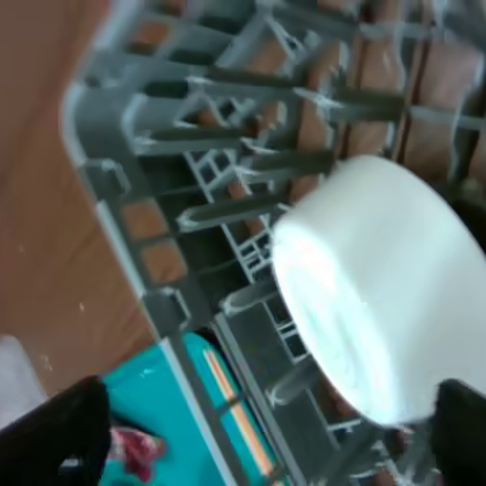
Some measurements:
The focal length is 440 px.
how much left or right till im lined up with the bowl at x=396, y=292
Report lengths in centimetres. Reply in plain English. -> Just about 4.2 centimeters to the right.
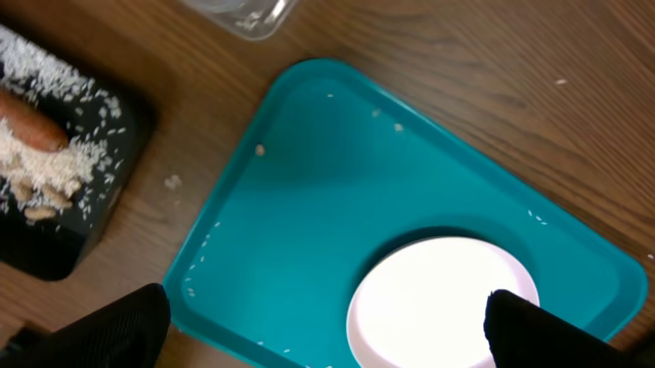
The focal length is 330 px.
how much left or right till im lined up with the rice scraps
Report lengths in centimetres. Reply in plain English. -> Just about 24.4 centimeters to the left.
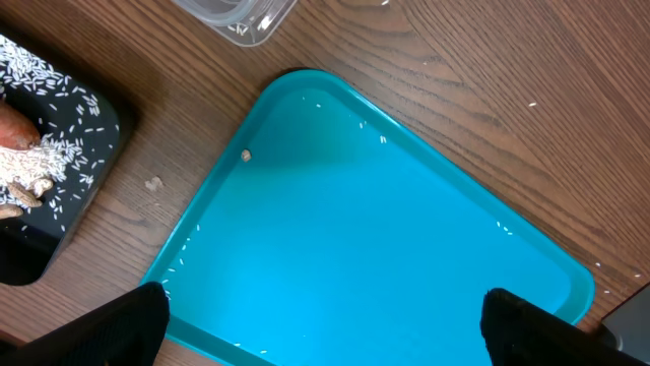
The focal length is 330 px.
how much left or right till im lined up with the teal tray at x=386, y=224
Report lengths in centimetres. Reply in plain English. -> Just about 5.9 centimeters to the right.
